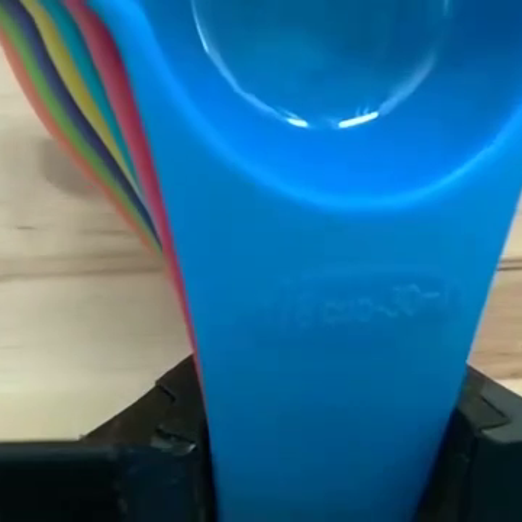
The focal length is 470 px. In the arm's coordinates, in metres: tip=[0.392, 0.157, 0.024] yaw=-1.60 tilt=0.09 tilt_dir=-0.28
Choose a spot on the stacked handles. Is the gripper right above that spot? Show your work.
Stacked handles: at (335, 392)
Where the gripper would land: (308, 342)
Gap right in the image ≈ -0.002 m
Gap up in the image ≈ 0.014 m, after correcting for the viewing angle (in raw pixels, the point is below the landing spot)
Image right, in the arm's axes = (cos(yaw), sin(yaw)) = (cos(-1.60), sin(-1.60)) = (-0.029, -1.000)
Image up, in the arm's axes = (-sin(yaw), cos(yaw)) = (1.000, -0.029)
Move = gap right × image right + gap up × image up = -0.002 × (-0.029, -1.000) + 0.014 × (1.000, -0.029) = (0.014, 0.002) m
Target = tip + move = (0.392, 0.157) + (0.014, 0.002) = (0.406, 0.159) m
Distance to move = √(0.014² + 0.002²) = 0.014 m
Lined up (within 0.02 m)? 0.014 < 0.02, so yes
